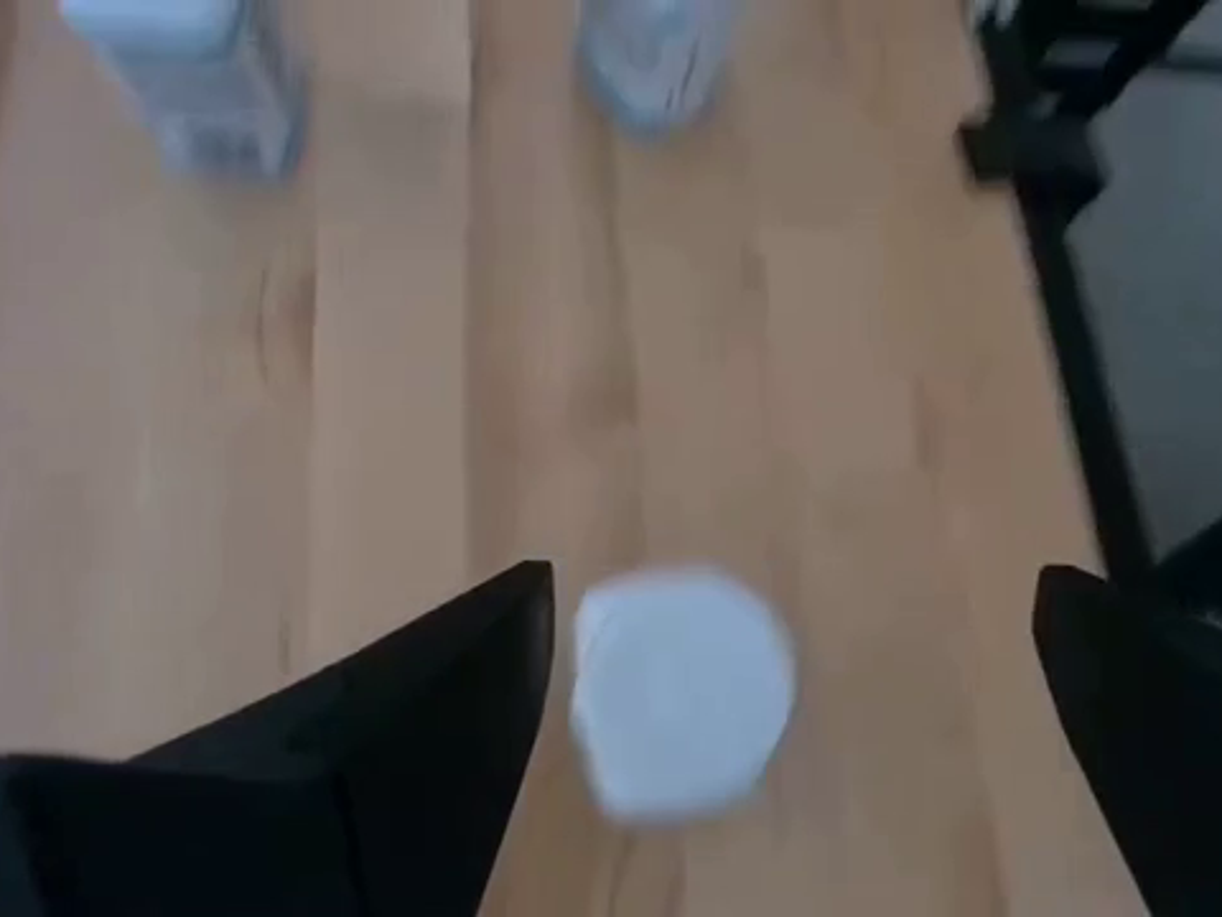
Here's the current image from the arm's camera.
What's the grasp width for the white cap located at (683,691)? Roughly is fine.
=> Just about 4 cm.
What is the true 3D distance from the bottle located at (655,42) to the white cap located at (683,691)? Roughly is fine.
=> That's roughly 19 cm.
Find the distance between the white cap located at (683,691) and the camera. Roughly is fine.
=> Approximately 15 cm.
